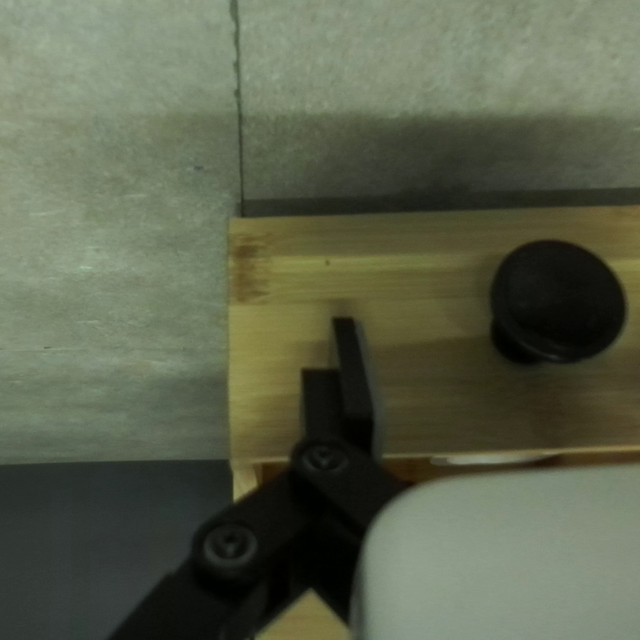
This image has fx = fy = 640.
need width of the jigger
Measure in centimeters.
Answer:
jigger not visible
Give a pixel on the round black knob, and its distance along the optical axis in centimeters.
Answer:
<559, 301>, 16.2 cm
